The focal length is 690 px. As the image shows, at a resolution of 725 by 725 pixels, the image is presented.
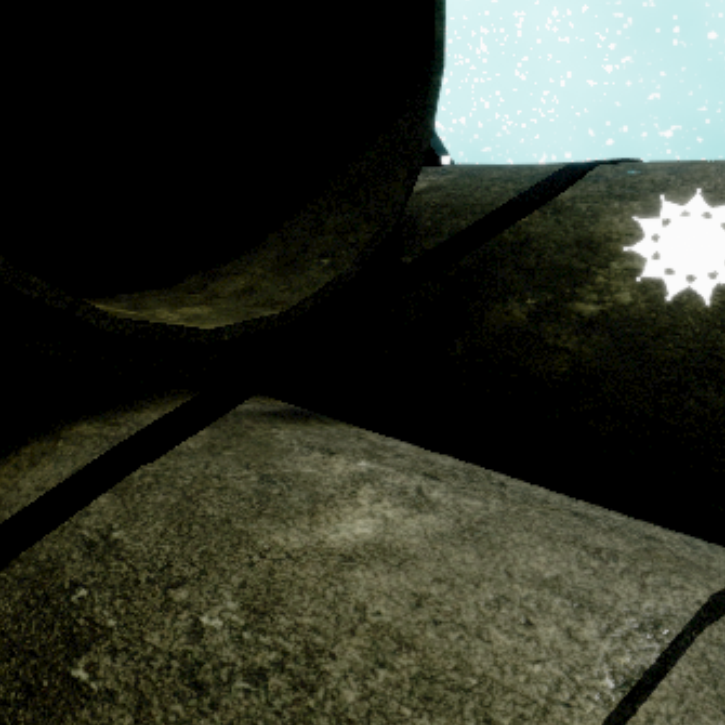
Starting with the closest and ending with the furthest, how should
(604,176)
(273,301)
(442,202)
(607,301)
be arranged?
1. (607,301)
2. (273,301)
3. (604,176)
4. (442,202)

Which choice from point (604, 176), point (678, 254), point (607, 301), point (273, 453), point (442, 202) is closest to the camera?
point (678, 254)

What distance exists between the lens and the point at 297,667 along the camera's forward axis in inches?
37.3

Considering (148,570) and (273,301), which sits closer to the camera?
(148,570)

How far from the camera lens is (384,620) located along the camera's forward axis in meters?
0.98

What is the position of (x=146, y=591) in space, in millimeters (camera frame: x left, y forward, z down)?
(377, 1174, 402)

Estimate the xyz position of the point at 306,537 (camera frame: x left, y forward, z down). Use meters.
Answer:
(0.10, 1.20, 0.31)

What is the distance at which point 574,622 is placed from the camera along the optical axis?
938mm

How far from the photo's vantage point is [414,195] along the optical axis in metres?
3.00

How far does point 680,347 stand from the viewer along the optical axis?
6.29 feet

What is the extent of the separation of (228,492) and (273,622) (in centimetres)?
40

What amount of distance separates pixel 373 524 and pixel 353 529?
4 centimetres

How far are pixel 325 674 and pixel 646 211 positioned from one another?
188 cm

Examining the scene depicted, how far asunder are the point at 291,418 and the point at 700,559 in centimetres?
110

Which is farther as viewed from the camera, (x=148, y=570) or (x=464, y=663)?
(x=148, y=570)

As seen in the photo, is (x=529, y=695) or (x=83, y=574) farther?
(x=83, y=574)

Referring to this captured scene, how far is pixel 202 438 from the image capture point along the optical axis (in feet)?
5.50

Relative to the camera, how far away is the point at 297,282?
7.72 ft

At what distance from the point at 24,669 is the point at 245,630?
419 millimetres

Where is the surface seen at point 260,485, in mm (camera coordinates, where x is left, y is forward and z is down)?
(209, 1410, 258)

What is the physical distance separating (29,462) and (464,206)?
1817mm

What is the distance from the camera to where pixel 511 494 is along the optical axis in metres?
1.43

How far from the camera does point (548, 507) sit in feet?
4.47
